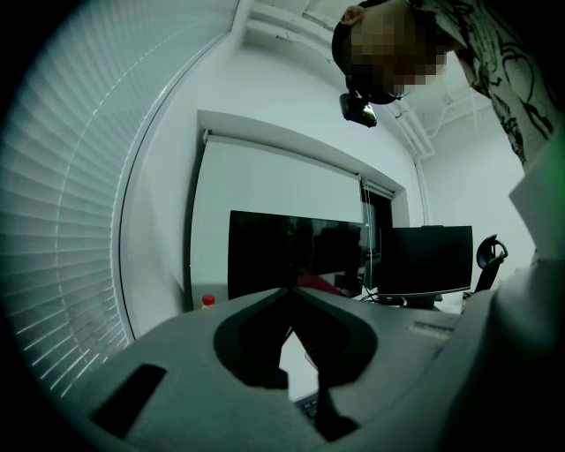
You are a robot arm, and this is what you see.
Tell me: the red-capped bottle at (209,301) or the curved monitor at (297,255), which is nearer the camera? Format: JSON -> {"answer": "red-capped bottle"}
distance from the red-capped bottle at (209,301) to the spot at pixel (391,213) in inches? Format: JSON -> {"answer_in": 81}
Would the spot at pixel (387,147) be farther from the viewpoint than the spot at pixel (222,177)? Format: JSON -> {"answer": true}
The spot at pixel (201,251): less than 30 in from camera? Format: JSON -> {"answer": true}
